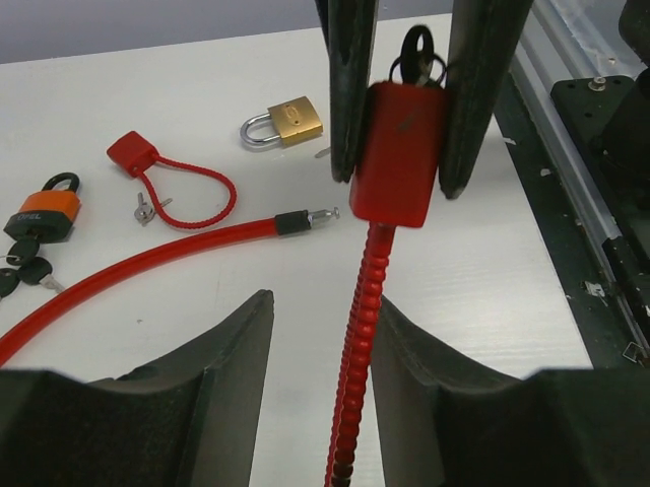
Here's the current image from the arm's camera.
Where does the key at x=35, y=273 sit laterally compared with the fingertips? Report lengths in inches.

8.8 inches left.

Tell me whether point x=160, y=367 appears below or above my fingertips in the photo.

Below.

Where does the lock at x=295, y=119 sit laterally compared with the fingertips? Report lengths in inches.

1.0 inches left.

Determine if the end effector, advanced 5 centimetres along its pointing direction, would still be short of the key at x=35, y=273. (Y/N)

Y.

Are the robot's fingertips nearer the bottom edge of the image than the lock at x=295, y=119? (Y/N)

Y.

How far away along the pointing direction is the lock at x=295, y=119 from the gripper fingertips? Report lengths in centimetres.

24.2 centimetres.

